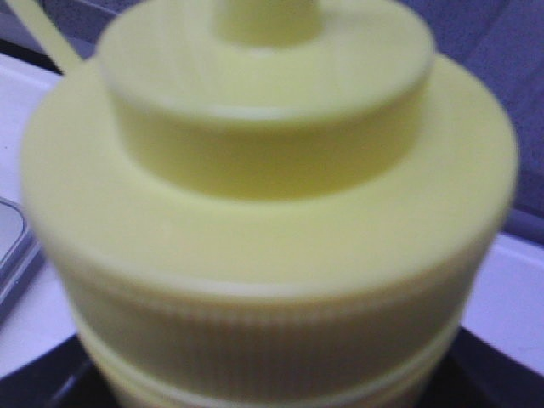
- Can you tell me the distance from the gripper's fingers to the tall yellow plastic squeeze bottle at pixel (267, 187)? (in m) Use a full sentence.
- The gap between the jaw tips and the tall yellow plastic squeeze bottle at pixel (267, 187) is about 0.064 metres.
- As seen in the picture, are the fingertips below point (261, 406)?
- No.
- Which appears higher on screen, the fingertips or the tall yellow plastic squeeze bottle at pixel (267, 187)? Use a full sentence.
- The tall yellow plastic squeeze bottle at pixel (267, 187) is higher in the 2D image.
